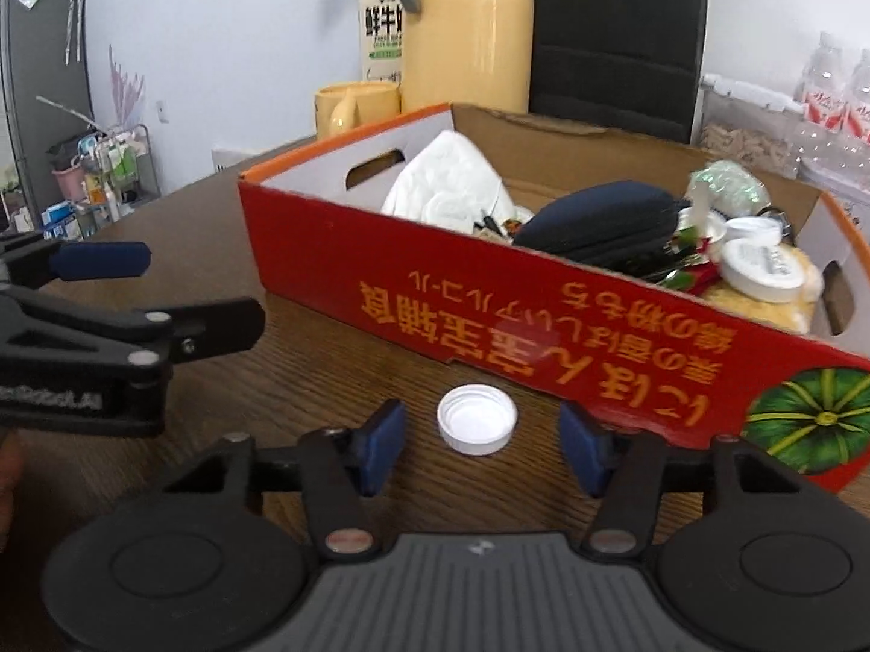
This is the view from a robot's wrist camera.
Not the length, the width: how wide is the white round jar lid at pixel 477,416 (centimeters)? -> 3.0cm
Distance, the red cardboard box at pixel 648,357 to the white round jar lid at pixel 477,416 (centimeters)? -> 6.7cm
